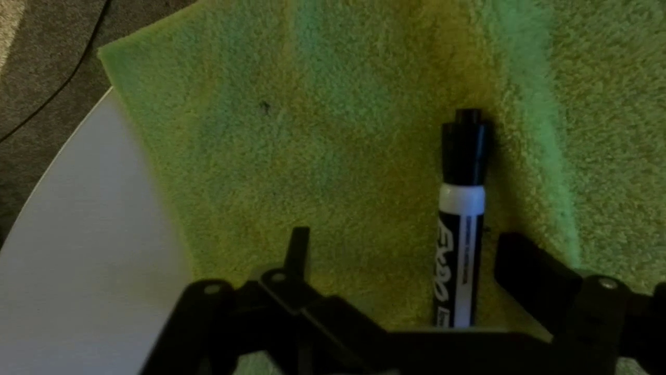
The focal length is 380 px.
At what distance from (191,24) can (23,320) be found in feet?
0.850

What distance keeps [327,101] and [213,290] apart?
99mm

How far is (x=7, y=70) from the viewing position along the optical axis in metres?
1.246

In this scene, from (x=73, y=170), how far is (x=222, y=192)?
10.6 centimetres

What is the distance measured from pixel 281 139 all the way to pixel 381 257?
73mm

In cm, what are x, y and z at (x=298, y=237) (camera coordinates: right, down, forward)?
(-1.4, 1.8, 14.5)

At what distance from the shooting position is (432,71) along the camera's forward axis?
155 millimetres

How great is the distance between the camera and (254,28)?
0.574ft

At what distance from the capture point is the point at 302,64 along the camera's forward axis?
0.172 metres

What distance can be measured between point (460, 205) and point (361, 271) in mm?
60

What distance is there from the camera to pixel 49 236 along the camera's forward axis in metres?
0.254

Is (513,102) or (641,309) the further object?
(513,102)

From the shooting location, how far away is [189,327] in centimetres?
9.3

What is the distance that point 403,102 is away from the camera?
16.1cm

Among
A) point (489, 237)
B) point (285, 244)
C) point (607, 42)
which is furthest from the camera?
point (285, 244)

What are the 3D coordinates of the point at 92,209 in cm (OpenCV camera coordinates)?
(-14.9, 1.2, 23.5)

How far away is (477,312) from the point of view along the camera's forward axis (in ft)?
0.558

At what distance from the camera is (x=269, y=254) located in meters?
0.199

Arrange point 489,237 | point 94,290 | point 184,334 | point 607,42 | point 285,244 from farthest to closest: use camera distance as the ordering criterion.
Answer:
1. point 94,290
2. point 285,244
3. point 489,237
4. point 607,42
5. point 184,334

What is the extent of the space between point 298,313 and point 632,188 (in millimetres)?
129

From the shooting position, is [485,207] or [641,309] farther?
[485,207]

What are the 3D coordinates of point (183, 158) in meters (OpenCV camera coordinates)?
(-0.081, -0.017, 0.205)

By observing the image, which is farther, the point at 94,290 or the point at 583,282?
the point at 94,290
